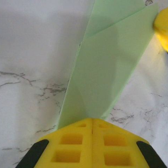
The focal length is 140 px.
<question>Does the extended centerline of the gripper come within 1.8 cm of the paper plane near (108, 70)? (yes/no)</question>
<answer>No</answer>
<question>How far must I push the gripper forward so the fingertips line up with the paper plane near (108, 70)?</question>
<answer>25 mm</answer>
